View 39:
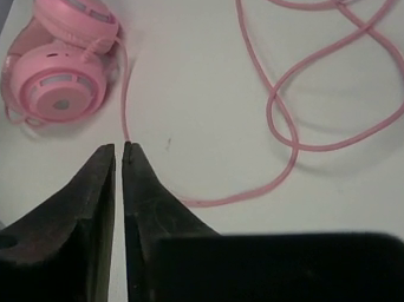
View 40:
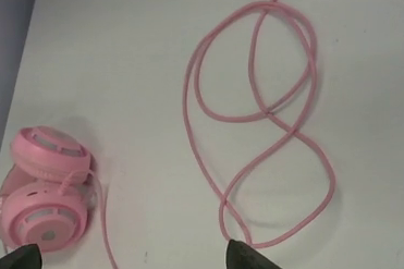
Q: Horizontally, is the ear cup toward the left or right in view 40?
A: left
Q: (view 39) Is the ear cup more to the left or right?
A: left
